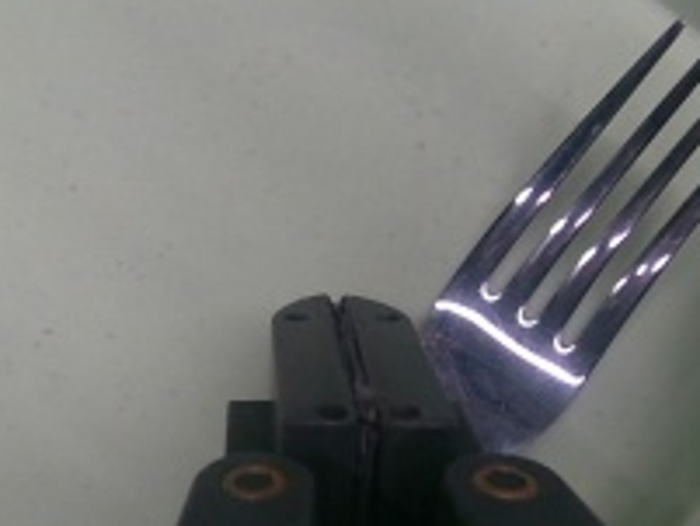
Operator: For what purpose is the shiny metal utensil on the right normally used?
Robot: Eating food
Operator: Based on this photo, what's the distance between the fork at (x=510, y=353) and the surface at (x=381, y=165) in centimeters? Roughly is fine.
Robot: 4 cm
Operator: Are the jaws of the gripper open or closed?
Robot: The jaws of the gripper are closed, or very nearly so.
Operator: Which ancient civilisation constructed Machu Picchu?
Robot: Machu Picchu was constructed by the Inca civilisation.
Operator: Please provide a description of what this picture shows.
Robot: The picture shows a shiny metal fork lying on a pale, lightly speckled surface, with the dark jaws of a gripper in front of it.
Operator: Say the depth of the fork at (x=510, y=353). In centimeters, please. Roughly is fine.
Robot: 10 cm
